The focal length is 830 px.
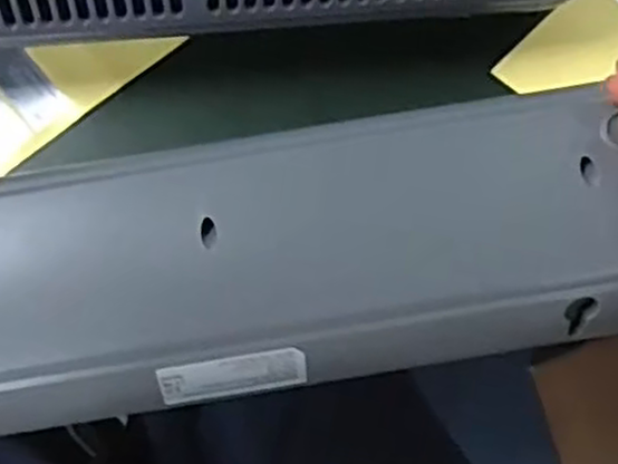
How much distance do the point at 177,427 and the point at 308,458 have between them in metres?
0.080

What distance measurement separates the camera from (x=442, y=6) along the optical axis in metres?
0.330

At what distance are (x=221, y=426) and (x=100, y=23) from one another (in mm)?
257

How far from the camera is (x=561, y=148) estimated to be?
26.4 cm

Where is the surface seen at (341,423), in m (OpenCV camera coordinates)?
(0.018, 0.107, 0.470)

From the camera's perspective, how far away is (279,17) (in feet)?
1.077

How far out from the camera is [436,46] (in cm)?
35.7

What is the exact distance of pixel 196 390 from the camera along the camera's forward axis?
25.8 centimetres

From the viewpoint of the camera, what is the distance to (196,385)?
10.06 inches

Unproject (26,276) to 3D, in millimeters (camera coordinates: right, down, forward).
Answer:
(-88, 14, 253)

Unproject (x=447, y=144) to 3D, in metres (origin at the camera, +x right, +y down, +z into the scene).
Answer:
(0.044, -0.028, 0.269)

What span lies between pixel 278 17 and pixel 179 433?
0.879 feet

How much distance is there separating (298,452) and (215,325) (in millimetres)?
248

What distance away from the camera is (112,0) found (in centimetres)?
31.6

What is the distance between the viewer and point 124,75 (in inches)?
13.93

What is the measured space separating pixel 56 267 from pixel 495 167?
0.141 metres

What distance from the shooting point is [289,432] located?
478mm
